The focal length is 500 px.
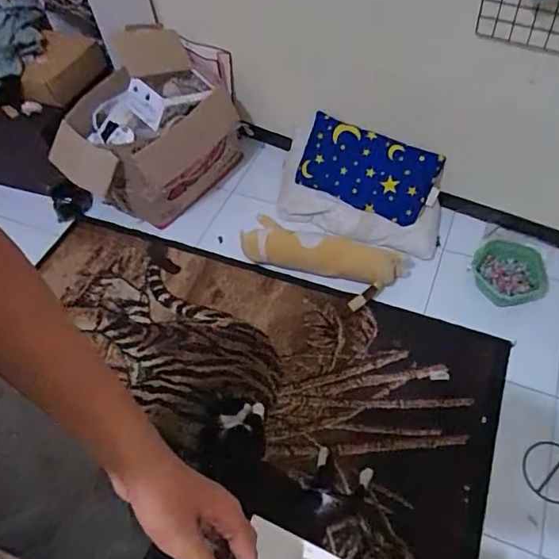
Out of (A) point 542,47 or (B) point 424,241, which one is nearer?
(A) point 542,47

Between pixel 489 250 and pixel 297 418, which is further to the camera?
pixel 489 250

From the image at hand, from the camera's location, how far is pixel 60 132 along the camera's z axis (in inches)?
59.54

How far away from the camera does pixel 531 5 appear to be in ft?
3.484

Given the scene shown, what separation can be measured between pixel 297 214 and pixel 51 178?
2.673ft

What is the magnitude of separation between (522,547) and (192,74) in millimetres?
1534

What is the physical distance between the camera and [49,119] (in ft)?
5.234

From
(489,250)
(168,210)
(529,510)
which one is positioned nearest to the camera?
(529,510)

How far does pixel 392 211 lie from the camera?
5.199 ft

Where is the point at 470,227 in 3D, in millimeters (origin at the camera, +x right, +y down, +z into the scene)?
(654, -180, 1643)

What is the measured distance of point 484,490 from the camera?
1.199 meters

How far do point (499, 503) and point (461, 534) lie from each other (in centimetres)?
11.7

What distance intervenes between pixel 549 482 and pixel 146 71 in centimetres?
154.5

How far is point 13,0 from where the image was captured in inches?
62.07

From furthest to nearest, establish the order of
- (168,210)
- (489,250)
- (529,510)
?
(168,210)
(489,250)
(529,510)

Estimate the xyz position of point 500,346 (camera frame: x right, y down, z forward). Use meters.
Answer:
(0.651, 0.194, 1.424)

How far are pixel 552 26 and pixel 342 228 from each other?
81.5 cm

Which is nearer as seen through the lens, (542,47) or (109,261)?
(542,47)

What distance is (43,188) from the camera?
1698 millimetres

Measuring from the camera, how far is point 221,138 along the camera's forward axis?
5.129 feet

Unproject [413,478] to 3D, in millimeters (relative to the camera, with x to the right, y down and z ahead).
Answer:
(334, 490, 1235)

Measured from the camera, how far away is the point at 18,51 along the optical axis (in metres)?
1.526

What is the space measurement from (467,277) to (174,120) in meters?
1.019
